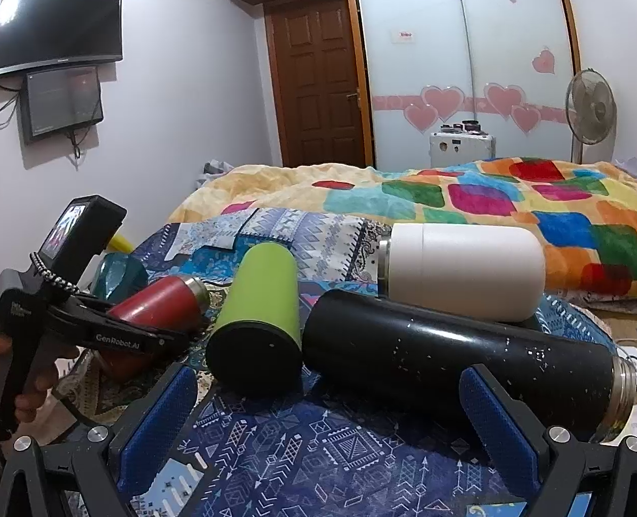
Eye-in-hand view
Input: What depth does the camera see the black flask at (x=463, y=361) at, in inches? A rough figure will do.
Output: roughly 6 in
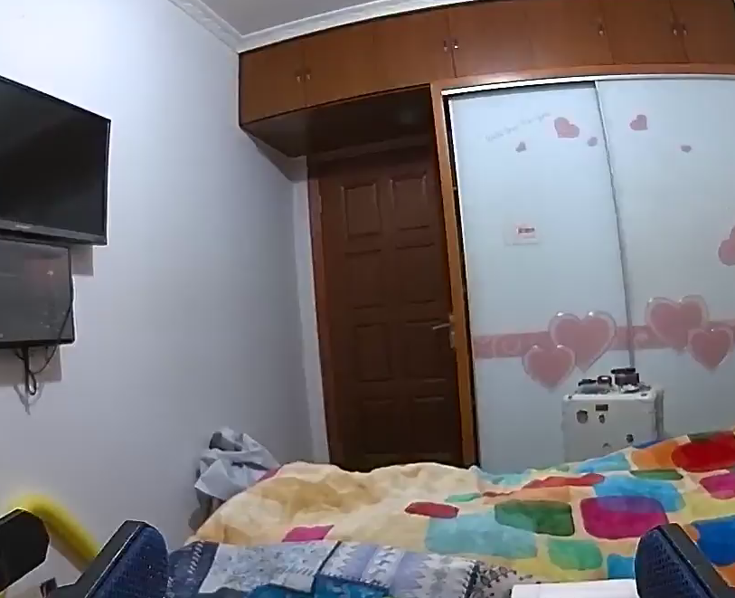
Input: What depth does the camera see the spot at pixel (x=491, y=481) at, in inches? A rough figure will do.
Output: roughly 52 in
